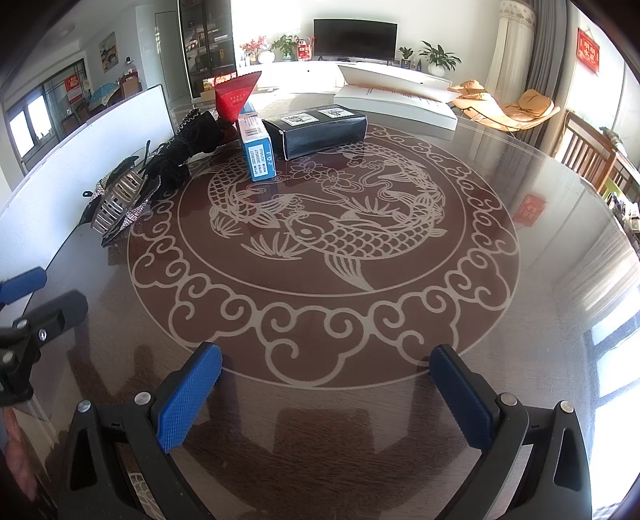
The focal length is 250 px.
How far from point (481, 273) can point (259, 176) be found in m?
0.19

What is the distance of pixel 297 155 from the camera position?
226 millimetres

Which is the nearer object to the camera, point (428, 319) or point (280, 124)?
point (428, 319)

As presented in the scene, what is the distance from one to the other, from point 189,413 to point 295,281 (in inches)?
3.60

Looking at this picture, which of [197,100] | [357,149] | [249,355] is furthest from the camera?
[197,100]

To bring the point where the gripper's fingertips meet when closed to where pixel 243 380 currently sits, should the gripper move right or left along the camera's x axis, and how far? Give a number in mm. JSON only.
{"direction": "left", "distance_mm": 41}

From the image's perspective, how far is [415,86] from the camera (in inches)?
12.68

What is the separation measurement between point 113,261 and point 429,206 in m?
0.27

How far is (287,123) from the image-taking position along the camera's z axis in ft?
0.68

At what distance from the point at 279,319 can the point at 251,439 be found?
0.210 ft

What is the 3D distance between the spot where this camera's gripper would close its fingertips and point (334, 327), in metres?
0.01

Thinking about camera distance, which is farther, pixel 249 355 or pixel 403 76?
pixel 403 76

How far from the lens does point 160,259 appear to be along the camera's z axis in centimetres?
15.2

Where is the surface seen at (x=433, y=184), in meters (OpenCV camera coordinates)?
(0.104, -0.085, 0.205)

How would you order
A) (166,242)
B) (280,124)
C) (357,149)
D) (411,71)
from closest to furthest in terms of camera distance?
(166,242) → (280,124) → (357,149) → (411,71)

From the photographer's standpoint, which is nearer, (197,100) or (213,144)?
(213,144)

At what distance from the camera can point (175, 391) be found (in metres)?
0.07

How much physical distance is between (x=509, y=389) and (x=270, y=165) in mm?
238

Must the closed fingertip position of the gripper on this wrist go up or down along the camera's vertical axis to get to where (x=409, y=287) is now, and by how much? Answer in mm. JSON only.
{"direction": "up", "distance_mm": 29}

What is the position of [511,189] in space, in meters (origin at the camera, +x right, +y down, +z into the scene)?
(0.222, -0.101, 0.217)

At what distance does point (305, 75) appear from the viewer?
2.08m

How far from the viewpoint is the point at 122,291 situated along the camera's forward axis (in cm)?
13.5

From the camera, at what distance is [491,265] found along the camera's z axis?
0.489 feet

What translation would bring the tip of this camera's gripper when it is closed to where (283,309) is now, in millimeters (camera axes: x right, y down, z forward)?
(-23, -18, 2)

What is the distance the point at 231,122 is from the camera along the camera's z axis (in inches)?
7.98

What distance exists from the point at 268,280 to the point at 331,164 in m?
0.14

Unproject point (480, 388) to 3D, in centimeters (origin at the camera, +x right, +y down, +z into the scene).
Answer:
(5.6, 4.1, 6.8)
